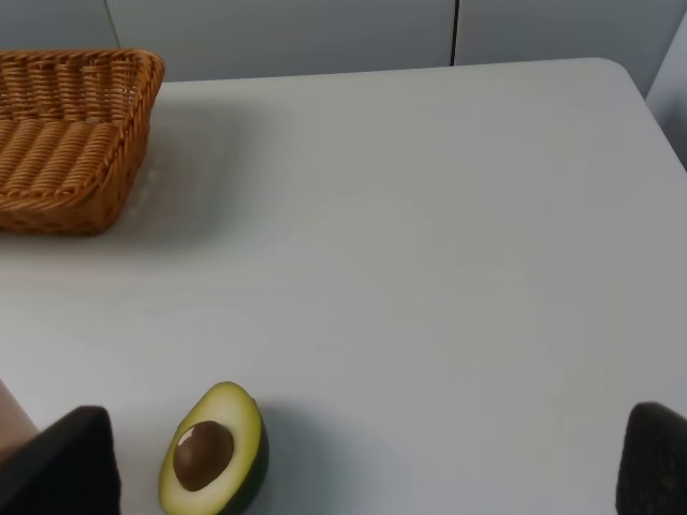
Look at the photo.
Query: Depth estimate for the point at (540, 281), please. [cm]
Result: Around 46.9 cm.
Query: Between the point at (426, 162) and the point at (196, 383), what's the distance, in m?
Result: Close to 0.273 m.
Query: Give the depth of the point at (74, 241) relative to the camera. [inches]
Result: The depth is 20.5 in.
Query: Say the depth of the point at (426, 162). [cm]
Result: Somewhere near 56.2 cm.
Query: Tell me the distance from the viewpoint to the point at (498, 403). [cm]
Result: Roughly 40.8 cm.
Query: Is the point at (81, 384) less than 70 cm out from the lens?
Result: Yes
